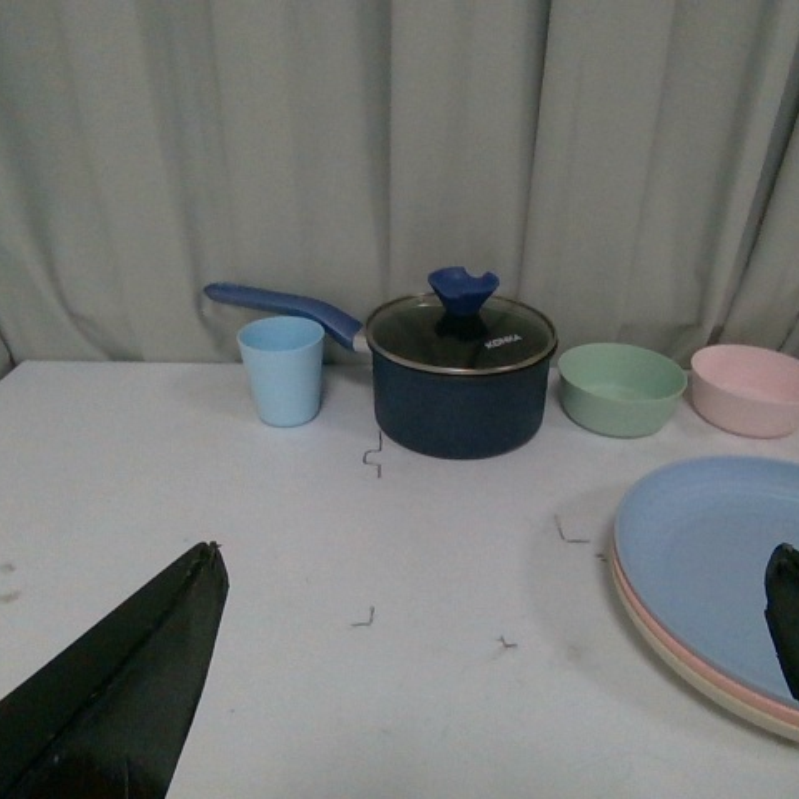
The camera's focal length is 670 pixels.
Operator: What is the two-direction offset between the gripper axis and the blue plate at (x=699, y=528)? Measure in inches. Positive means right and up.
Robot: +7.7, -9.7
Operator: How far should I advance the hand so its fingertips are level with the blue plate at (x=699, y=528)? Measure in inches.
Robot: 11.7
